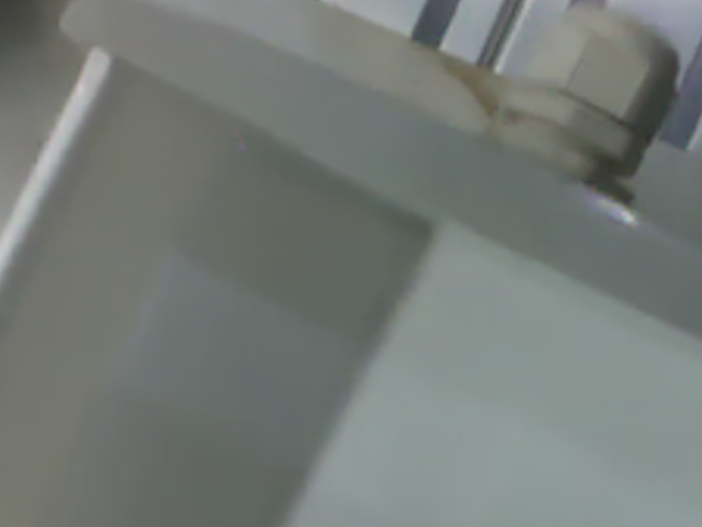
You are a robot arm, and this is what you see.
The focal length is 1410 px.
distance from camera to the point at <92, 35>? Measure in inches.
9.8 inches or so.
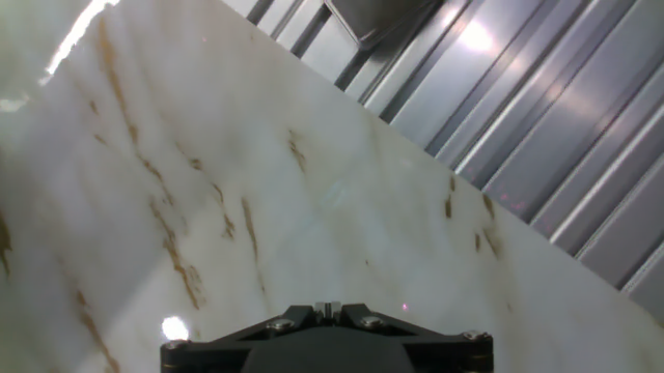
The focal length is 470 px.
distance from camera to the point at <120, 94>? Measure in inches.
13.8 inches or so.
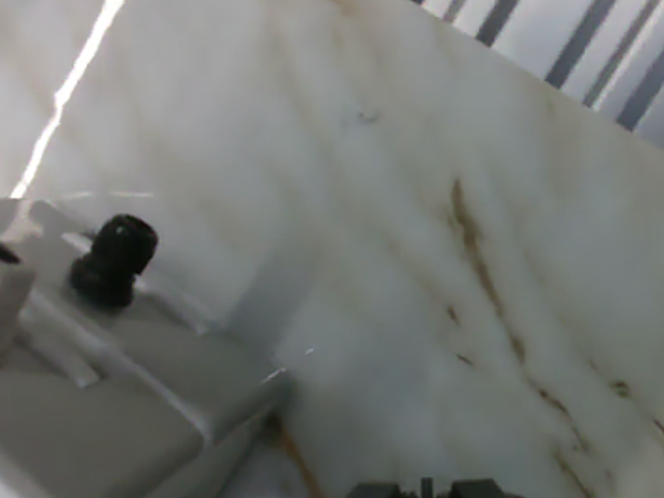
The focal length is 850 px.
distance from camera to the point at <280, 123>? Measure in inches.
17.1 inches or so.
